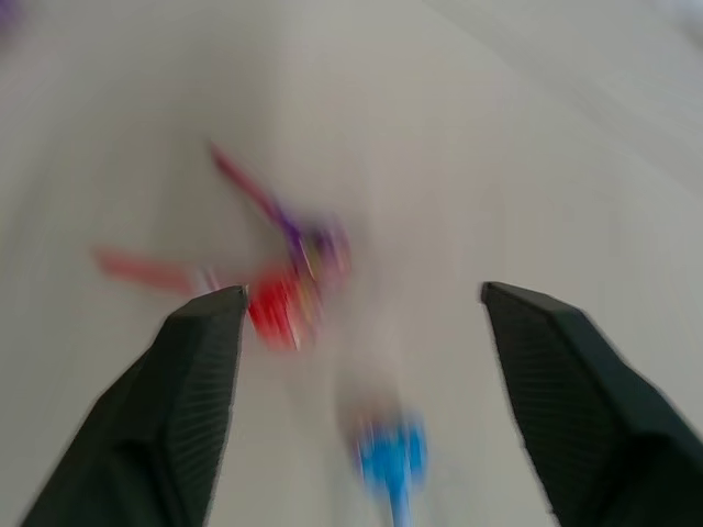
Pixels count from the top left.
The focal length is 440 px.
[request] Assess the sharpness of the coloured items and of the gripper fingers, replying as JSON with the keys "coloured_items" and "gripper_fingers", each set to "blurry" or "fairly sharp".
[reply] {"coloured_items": "blurry", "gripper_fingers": "fairly sharp"}
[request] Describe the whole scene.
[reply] Two dark gripper fingers reach in from the lower left and lower right over a pale, off-white surface. Between and beyond them lie some small, brightly coloured items with thin sticks, which look like lollipops: a red and purple cluster and a blue one nearer the bottom. Blurry bits of something purple and something whitish show at the top corners.
[request] Taking depth into account, what's the distance between the surface at 556,320 and the blue lollipop at pixel 390,459? In cm, please.
[reply] 9.6
[request] From this vantage point, how far off is the surface at 556,320? In cm, please.
[reply] 7.2
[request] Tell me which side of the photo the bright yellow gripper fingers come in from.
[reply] The gripper fingers are dark, nearly black, rather than bright yellow, and they come in from both the left and the right.
